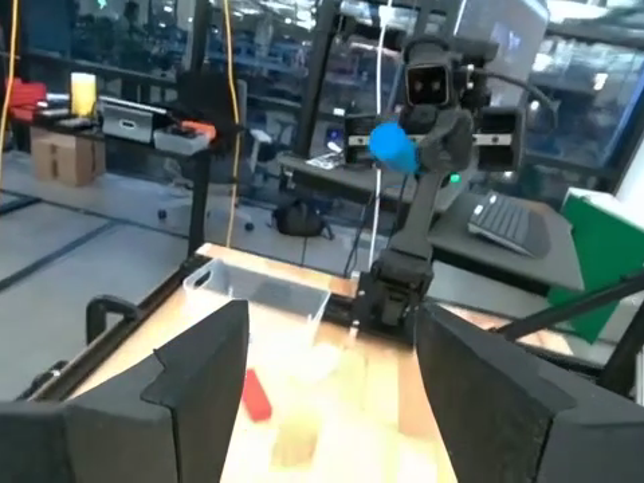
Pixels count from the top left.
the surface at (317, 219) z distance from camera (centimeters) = 319.8
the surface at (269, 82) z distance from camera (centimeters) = 339.4
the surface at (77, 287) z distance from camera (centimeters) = 214.9
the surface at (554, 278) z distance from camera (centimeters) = 97.6
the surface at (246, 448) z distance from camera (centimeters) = 47.6
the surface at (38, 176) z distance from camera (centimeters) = 340.5
